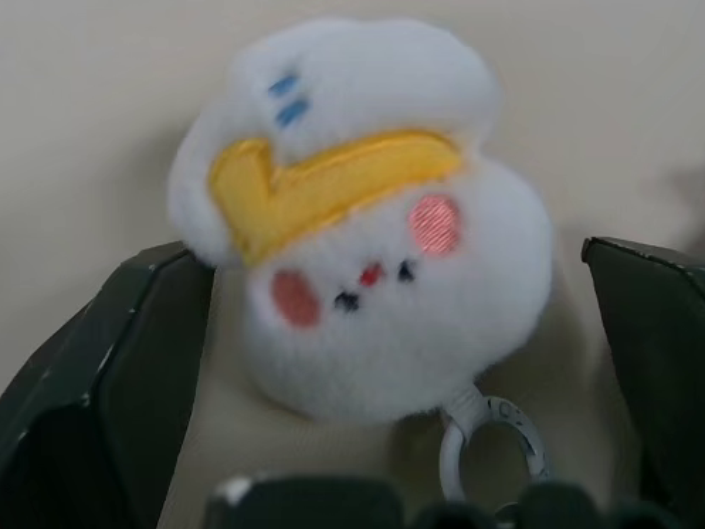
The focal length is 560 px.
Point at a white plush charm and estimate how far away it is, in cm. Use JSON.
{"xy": [359, 220], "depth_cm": 8.5}
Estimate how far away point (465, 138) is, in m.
0.098
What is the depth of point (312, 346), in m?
0.085
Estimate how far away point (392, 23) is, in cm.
10.2
